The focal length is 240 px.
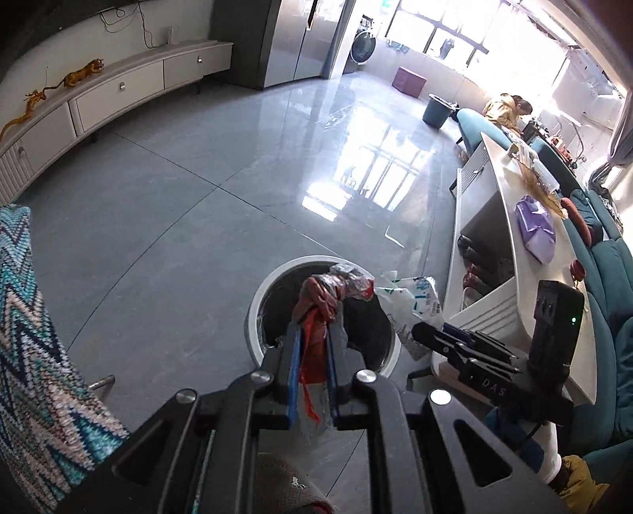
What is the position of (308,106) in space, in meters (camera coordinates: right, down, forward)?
(-0.031, -1.092, 1.400)

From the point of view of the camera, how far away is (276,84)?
1569 mm

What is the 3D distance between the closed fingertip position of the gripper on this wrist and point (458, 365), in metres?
0.120

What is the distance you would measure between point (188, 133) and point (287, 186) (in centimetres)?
64.9

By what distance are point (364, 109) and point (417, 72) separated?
194.0 cm

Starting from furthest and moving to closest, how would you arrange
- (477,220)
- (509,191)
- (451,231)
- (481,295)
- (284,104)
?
1. (284,104)
2. (451,231)
3. (477,220)
4. (481,295)
5. (509,191)

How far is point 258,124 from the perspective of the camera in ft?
3.698

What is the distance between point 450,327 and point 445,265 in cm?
79.0

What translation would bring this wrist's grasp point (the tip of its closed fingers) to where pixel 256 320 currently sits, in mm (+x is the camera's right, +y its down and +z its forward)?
(-82, 44, 212)

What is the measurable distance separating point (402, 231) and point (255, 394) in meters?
0.947

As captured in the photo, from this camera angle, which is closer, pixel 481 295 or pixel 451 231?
pixel 481 295

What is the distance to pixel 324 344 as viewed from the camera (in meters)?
0.112

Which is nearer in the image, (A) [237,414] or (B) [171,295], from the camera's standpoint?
(A) [237,414]

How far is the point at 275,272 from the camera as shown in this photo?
38.6cm

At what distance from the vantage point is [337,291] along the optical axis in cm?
13.1

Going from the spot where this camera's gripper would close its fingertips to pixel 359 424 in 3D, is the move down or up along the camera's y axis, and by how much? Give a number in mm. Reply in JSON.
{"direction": "down", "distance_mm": 17}

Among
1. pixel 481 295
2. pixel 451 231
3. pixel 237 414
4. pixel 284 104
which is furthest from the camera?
pixel 284 104

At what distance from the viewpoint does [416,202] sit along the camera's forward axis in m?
1.067

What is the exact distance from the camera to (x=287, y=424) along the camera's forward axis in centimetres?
6.4

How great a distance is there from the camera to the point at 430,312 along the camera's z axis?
0.197 metres

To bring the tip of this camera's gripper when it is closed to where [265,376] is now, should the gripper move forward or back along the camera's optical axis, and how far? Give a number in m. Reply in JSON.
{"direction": "back", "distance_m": 0.052}

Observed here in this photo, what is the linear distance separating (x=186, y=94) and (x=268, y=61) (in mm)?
618

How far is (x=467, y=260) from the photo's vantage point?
0.710 metres

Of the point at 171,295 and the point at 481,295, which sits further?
the point at 481,295

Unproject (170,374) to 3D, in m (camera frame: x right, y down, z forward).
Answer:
(-0.345, 0.261, 0.473)

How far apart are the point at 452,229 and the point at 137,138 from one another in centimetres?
167.4

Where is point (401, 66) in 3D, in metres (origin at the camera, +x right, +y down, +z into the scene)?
(1.243, -2.823, 2.386)
